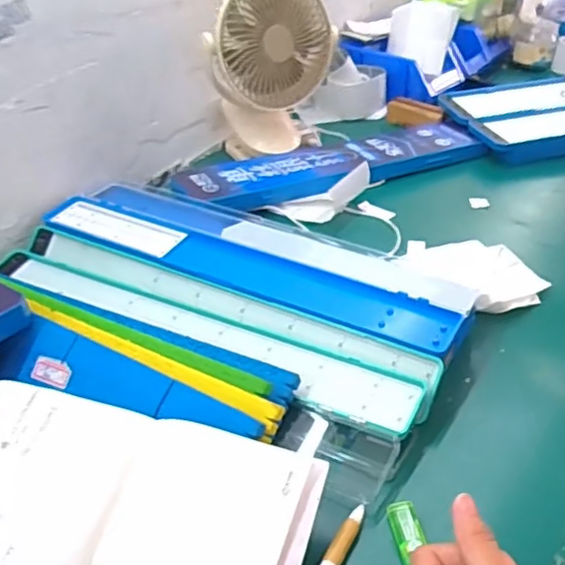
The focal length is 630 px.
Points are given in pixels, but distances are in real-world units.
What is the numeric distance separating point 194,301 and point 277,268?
8.4cm

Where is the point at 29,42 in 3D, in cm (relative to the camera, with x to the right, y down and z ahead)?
(-23.7, -22.4, 64.8)

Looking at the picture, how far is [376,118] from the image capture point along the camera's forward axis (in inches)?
40.69

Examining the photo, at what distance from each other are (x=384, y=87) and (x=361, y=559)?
0.835 meters

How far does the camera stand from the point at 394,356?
510 mm

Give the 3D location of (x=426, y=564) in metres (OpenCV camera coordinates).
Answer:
(0.075, 0.146, 0.306)

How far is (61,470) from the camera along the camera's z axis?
420 mm

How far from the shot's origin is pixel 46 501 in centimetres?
40.7

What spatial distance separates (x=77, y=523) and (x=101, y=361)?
0.130 metres

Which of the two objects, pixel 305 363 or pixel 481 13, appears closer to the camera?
pixel 305 363

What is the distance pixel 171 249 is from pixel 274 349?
0.571 ft

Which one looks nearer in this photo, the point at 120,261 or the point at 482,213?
the point at 120,261

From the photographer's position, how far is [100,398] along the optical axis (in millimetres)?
459

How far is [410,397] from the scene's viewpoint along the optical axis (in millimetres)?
481

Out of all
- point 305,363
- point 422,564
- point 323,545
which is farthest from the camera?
point 305,363

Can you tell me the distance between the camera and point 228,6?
2.514ft

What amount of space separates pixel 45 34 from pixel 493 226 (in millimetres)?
518

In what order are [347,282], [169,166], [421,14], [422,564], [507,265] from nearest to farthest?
1. [422,564]
2. [347,282]
3. [507,265]
4. [169,166]
5. [421,14]

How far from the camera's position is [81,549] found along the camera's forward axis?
39.1cm

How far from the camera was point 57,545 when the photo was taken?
15.44 inches

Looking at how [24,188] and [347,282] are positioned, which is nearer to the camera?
[347,282]

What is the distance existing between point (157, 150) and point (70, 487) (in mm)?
510

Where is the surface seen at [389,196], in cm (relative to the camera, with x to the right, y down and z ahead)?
(13.7, -10.7, 79.6)
